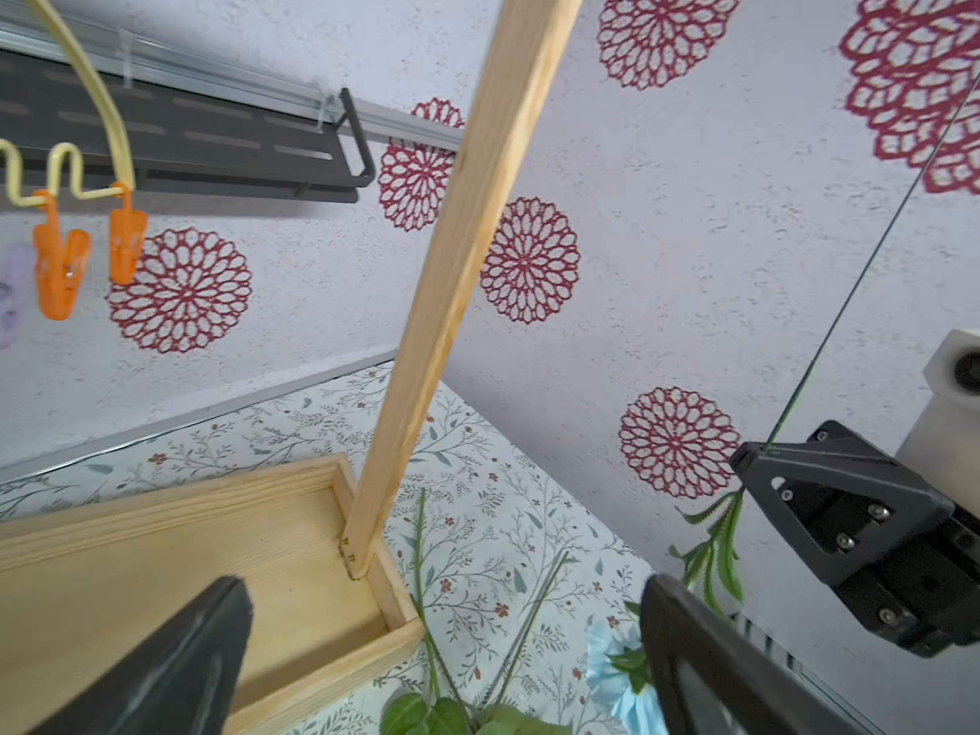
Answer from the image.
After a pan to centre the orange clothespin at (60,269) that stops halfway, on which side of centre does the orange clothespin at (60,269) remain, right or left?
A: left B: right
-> A
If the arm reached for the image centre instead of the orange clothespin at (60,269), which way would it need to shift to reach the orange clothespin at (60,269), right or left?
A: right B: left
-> B
